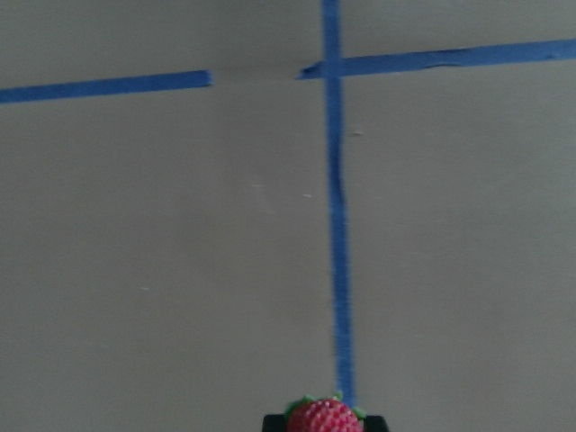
Operator: Depth check: which is nearer the camera, the point at column 433, row 126 or the point at column 84, row 217?
A: the point at column 433, row 126 B: the point at column 84, row 217
Robot: A
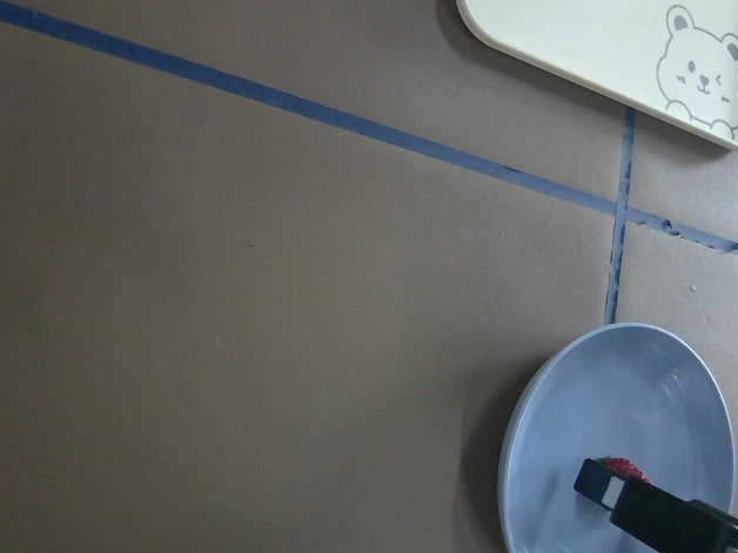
Operator: Depth check: which is nearer the camera, the point at column 524, row 442 or the point at column 307, row 507?
A: the point at column 524, row 442 B: the point at column 307, row 507
Robot: B
